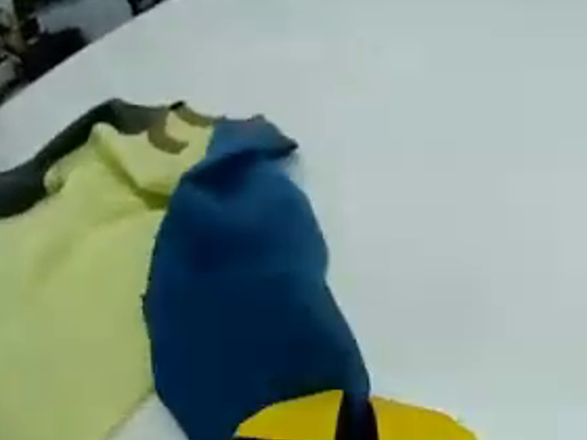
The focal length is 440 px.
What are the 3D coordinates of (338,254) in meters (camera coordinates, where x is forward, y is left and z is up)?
(0.262, -0.027, -0.021)

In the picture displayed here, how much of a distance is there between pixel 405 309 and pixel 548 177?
0.464ft

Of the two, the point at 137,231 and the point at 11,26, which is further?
the point at 11,26

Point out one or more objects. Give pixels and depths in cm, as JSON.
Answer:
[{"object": "yellow garment", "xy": [40, 321], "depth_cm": 27.7}]

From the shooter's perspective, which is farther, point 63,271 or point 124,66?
point 124,66

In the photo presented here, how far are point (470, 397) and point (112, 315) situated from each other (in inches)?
8.48

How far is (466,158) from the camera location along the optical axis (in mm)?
296

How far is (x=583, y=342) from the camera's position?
6.98 inches

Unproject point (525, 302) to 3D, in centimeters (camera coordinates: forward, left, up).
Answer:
(20.4, -11.8, -4.4)

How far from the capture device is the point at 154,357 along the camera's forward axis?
0.218 metres

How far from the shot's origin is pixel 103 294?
11.09 inches

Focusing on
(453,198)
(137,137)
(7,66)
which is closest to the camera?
(453,198)

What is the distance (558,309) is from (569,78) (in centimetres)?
26.4

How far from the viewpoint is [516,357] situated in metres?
0.185

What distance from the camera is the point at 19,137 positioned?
22.17 inches

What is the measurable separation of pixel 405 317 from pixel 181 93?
15.45 inches

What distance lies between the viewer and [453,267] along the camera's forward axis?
23.3 centimetres

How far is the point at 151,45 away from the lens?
27.54 inches
